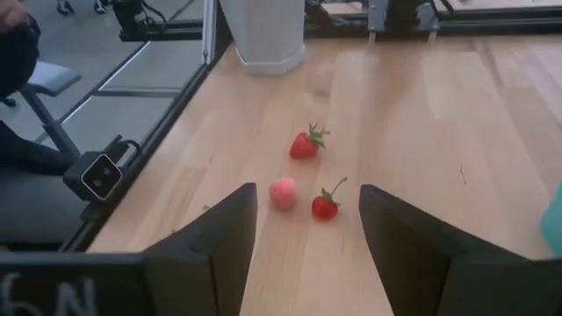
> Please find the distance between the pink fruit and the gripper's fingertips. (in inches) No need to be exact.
8 in from the fingertips.
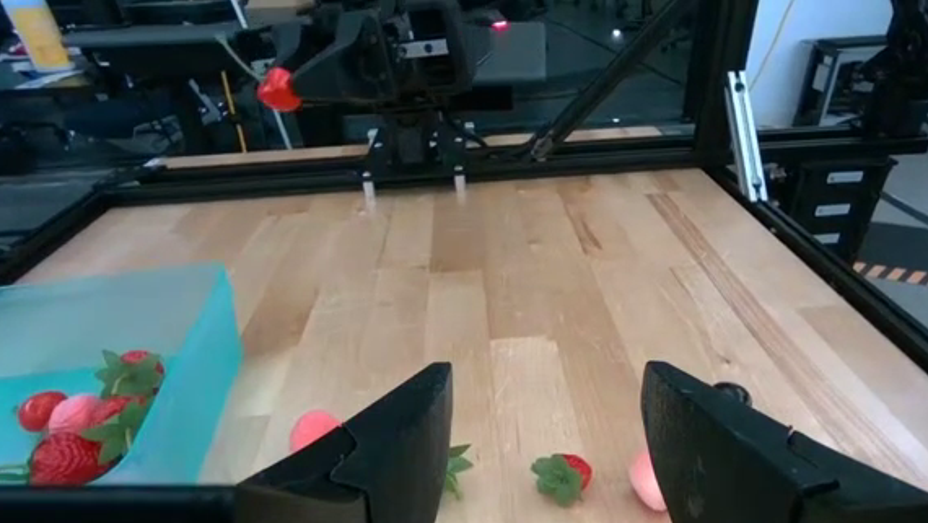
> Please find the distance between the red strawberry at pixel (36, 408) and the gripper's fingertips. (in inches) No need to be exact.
14 in from the fingertips.
